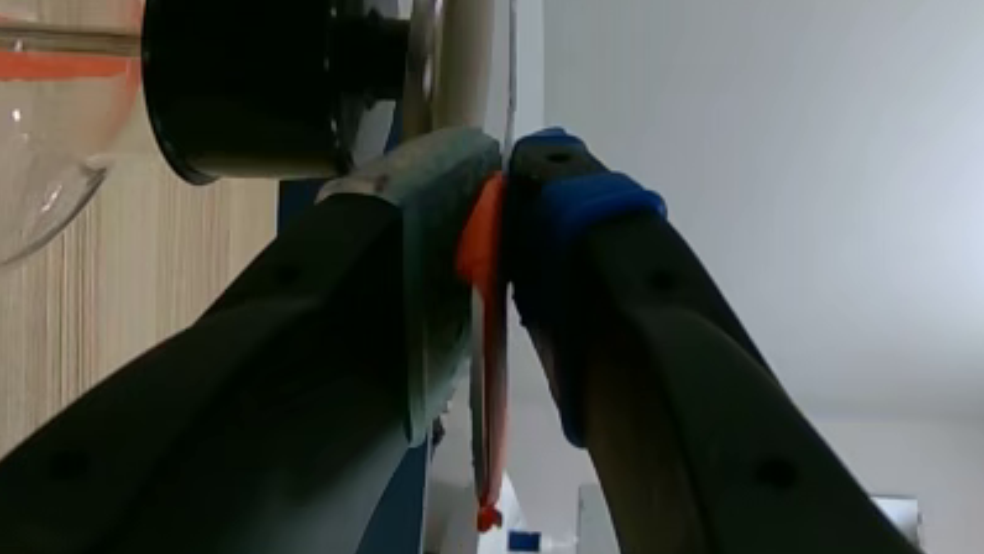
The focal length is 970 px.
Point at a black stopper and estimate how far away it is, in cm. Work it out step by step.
Location: (270, 28)
Edges: (142, 45), (406, 45)
Apparent span = 406 - 142 = 264 px
Actual span ≈ 3.5 cm
Depth = focal length * actual span / apparent span = 970 * 3.5 / 264 = 12.9 cm
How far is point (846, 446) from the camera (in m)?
2.688
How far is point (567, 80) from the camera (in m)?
1.441
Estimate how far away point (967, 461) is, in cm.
266.9
